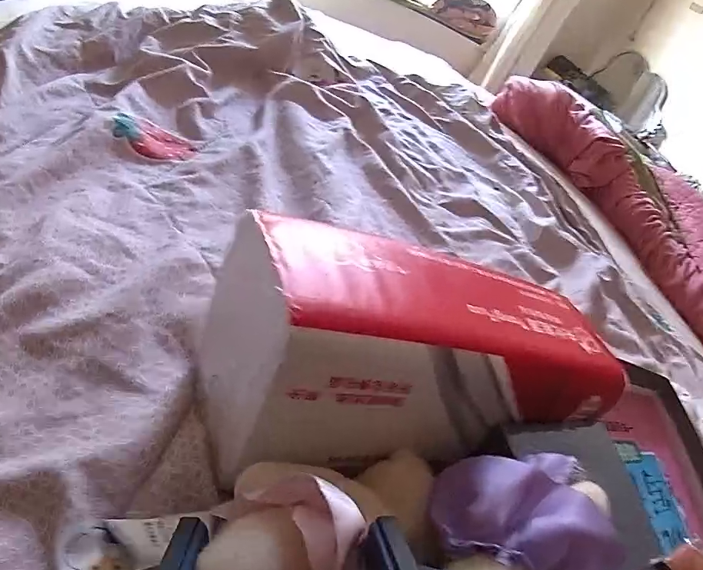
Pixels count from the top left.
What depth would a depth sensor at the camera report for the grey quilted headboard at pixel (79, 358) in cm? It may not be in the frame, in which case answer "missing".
missing
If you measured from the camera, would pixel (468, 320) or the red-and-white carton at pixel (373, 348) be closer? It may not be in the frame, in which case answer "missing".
the red-and-white carton at pixel (373, 348)
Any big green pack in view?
no
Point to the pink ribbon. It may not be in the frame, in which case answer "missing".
(335, 562)
